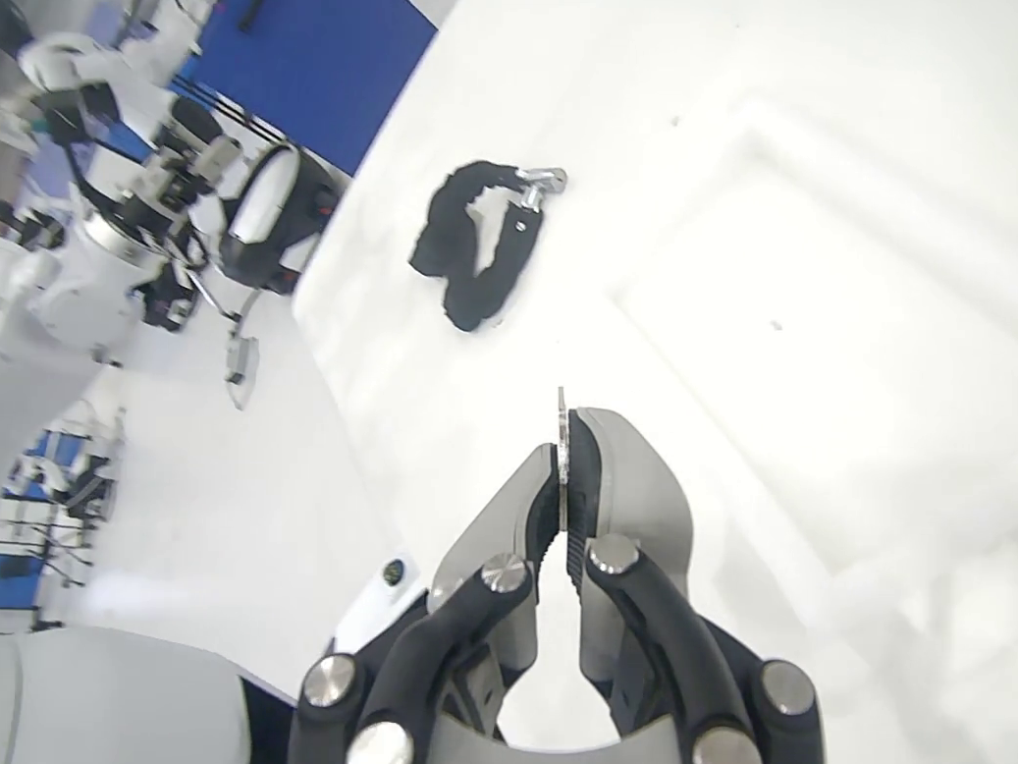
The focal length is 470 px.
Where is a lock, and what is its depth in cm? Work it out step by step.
Location: (476, 241)
Endpoints: (443, 307), (510, 164)
Size in pixels = sqrt((510 - 443)**2 + (307 - 164)**2) = 158 px
Physical size ~ 13.9 cm
Distance from the camera = focal length * physical size / size in pixels = 470 * 13.9 / 158 = 41.3 cm
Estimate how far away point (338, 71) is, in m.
0.985
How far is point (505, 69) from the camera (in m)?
0.504
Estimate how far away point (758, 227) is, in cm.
27.9
